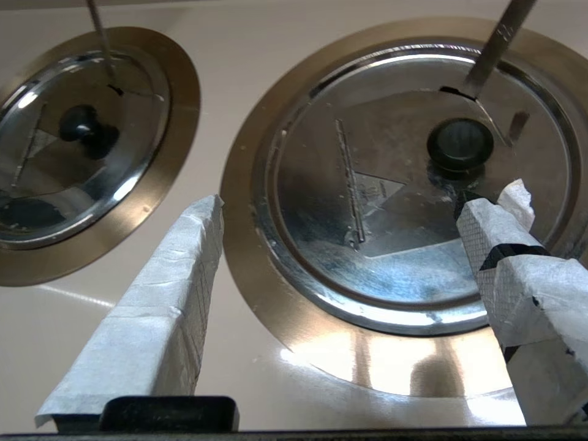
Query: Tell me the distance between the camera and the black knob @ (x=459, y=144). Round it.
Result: 26 centimetres.
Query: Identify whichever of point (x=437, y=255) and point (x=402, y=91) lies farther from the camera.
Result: Point (x=402, y=91).
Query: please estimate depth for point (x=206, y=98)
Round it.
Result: 36 centimetres.
